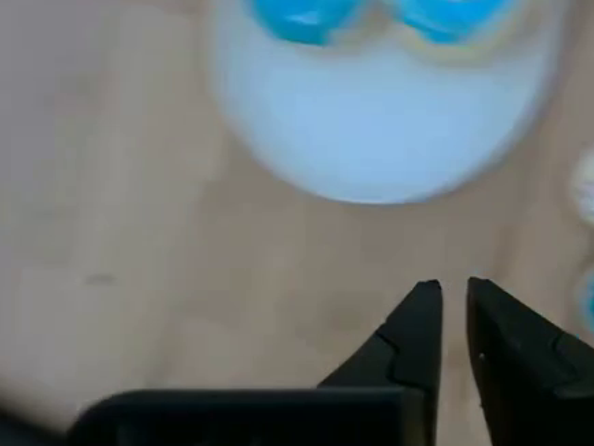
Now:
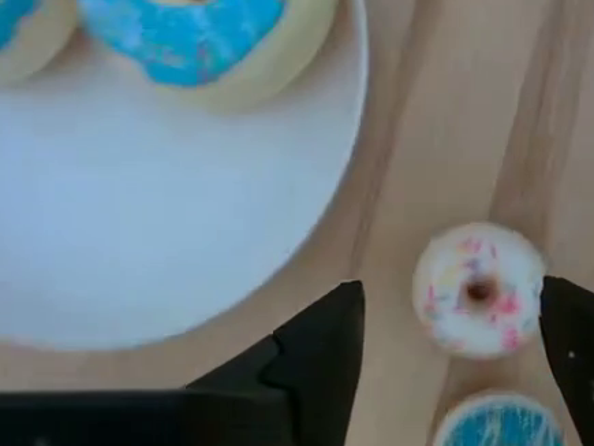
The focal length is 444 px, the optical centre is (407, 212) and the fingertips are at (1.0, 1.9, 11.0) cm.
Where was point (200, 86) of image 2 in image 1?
[457, 44]
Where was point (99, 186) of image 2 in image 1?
[378, 112]
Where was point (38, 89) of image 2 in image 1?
[351, 55]
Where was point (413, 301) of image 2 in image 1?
[568, 195]
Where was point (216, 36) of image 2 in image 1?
[474, 16]
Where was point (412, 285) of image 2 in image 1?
[569, 183]
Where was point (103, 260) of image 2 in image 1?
[374, 155]
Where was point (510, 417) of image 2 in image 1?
out of view
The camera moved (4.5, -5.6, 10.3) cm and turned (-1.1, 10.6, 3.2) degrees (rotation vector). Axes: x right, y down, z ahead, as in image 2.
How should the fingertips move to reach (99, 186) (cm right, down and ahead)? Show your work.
Match in image 1: (378, 112)
Lens distortion: small
Corrected for the turn = (378, 112) rotated by (1.1, -10.6, -3.2) degrees = (287, 104)
Shift in x = 287 - 99 = 188 px
Pixels from centre = 287 - 407 = -120 px
Depth = (focal length · move right - pixels from centre · move ahead) / shift = (444 · 4.5 - (-120) · 10.3) / 188 = (1998 - (-1236)) / 188 = 3234 / 188 = 17.2 cm
Right of the camera ≈ -12.1 cm
Down from the camera ≈ -1.0 cm
From the fingertips = (right, down, depth) - fingertips = (-12.1, -1.0, 17.2) - (1.0, 1.9, 11.0) = (-13.1, -2.9, 6.2) cm
Between the fingers? no
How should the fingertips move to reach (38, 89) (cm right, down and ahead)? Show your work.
Match in image 1: (351, 55)
Lens distortion: small
Corrected for the turn = (351, 55) rotated by (1.1, -10.6, -3.2) degrees = (254, 44)
Shift in x = 254 - 38 = 216 px
Pixels from centre = 254 - 407 = -153 px
Depth = (focal length · move right - pixels from centre · move ahead) / shift = (444 · 4.5 - (-153) · 10.3) / 216 = (1998 - (-1575.9)) / 216 = 3573.9 / 216 = 16.5 cm
Right of the camera ≈ -13.9 cm
Down from the camera ≈ -4.7 cm
From the fingertips = (right, down, depth) - fingertips = (-13.9, -4.7, 16.5) - (1.0, 1.9, 11.0) = (-14.9, -6.6, 5.5) cm
Between the fingers? no
